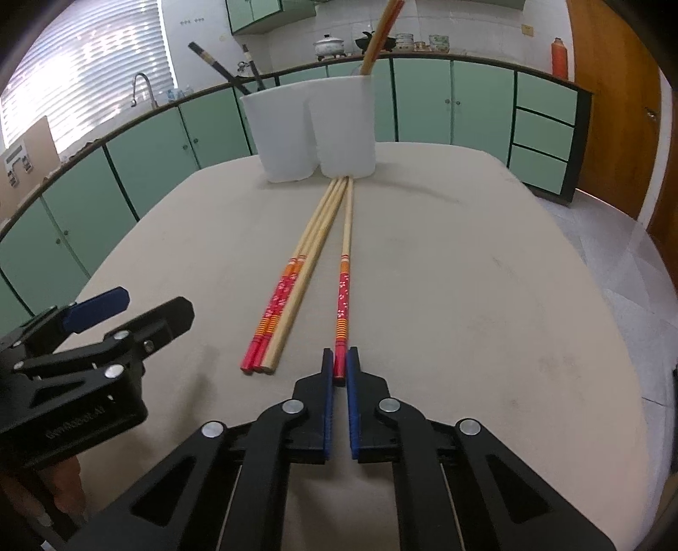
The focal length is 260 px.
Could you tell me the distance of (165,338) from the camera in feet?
0.320

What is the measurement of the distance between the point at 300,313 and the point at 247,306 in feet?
0.127

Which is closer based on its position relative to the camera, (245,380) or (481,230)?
(245,380)

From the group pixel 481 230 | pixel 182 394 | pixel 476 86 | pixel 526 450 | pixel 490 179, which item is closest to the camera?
pixel 526 450

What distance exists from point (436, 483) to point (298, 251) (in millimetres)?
175

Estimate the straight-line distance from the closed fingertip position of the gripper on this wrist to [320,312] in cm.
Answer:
3.6

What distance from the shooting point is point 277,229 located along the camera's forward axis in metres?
0.228

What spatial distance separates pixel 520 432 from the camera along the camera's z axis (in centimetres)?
8.6

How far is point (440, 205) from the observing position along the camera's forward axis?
225 millimetres

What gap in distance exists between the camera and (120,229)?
1036mm

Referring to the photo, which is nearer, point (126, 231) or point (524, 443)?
point (524, 443)

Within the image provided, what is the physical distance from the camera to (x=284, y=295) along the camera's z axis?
0.164 meters

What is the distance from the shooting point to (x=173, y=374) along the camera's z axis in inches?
5.27

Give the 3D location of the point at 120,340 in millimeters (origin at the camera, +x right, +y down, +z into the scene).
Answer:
(-82, 19, 71)

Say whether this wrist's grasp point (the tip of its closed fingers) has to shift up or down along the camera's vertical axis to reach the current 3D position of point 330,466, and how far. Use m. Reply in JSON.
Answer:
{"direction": "down", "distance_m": 0.040}

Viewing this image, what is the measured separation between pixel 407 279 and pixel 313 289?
0.201 ft

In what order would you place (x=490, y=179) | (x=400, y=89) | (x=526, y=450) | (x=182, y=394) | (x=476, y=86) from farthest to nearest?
(x=400, y=89) > (x=476, y=86) > (x=490, y=179) > (x=182, y=394) > (x=526, y=450)

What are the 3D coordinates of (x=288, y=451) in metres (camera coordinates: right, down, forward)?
(-0.014, 0.046, 0.062)

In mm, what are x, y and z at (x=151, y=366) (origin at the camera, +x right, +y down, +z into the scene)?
(-129, 53, 139)

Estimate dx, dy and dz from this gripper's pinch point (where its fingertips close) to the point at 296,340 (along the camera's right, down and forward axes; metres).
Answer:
(-0.025, -0.007, 0.014)

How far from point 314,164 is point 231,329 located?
0.781 ft

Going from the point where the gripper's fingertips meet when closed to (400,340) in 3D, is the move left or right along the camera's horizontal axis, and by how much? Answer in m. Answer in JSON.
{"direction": "right", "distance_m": 0.032}

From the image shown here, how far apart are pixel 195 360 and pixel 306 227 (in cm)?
14.2

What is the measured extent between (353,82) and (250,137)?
5.806 feet

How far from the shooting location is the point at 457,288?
0.503 ft

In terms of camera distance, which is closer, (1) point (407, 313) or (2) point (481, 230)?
(1) point (407, 313)

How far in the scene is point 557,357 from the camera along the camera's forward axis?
0.348 feet
